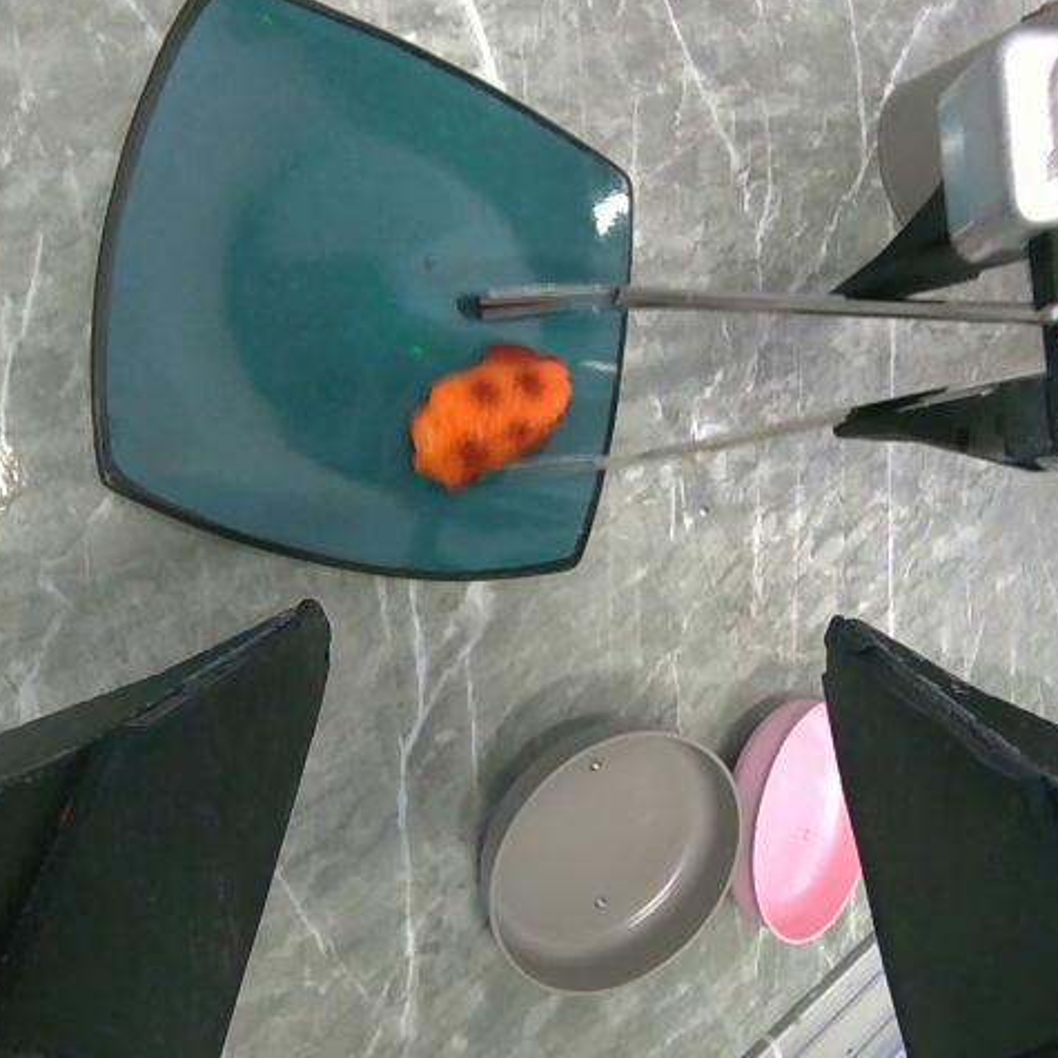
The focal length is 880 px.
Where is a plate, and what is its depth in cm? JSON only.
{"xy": [230, 168], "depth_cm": 27.5}
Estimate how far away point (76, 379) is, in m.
0.265
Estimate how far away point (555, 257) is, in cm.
34.7
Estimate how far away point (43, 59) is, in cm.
26.2
